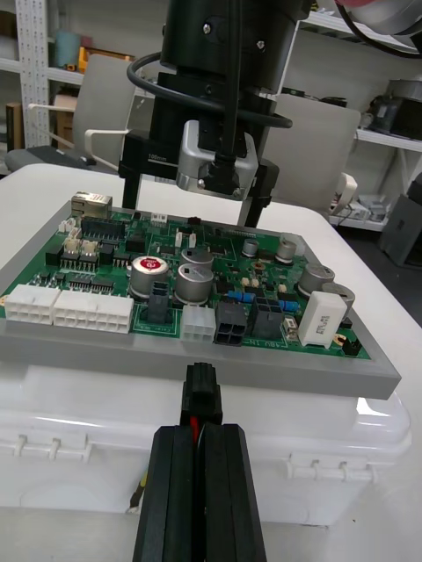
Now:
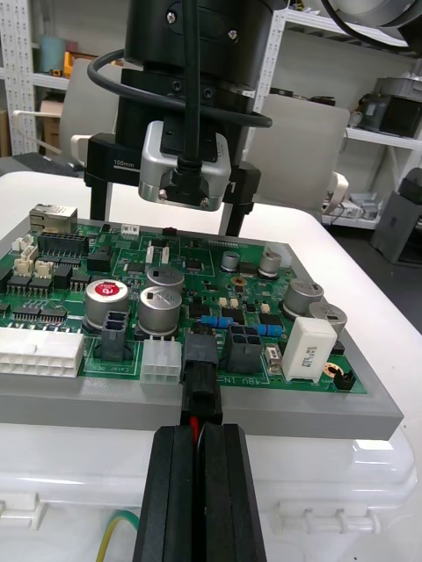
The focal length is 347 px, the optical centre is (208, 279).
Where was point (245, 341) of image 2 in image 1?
[269, 309]
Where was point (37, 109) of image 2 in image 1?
[51, 103]
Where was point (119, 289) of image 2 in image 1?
[160, 264]
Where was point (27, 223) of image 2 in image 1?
[68, 208]
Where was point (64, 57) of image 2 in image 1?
[79, 52]
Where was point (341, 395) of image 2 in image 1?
[348, 359]
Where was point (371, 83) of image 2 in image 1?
[383, 85]
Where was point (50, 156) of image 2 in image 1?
[63, 150]
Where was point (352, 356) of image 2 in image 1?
[358, 329]
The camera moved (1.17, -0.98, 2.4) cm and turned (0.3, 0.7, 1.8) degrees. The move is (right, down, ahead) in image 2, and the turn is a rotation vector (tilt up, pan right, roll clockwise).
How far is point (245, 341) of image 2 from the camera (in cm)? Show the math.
Match in image 1: (269, 309)
Lens distortion: small
With the camera's turn undone = (269, 309) rotated by (-0.3, -0.7, -1.8) degrees = (266, 309)
Disparity in y = 309 - 341 = -32 px
Pixels from centre = 309 - 279 = 30 px
Depth = (focal length · move down - pixels from centre · move ahead) / disparity = (347 · (-0.98) - 30 · 2.4) / (-32) = (-340.06 - 72) / (-32) = -412.06 / (-32) = 12.9 cm
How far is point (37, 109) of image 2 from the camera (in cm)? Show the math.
Match in image 1: (51, 103)
Lens distortion: small
With the camera's turn undone = (51, 103) rotated by (-0.3, -0.7, -1.8) degrees = (41, 109)
Disparity in x = 41 - 37 = 4 px, too small to triangulate
Depth by eye ≈ 217.6 cm
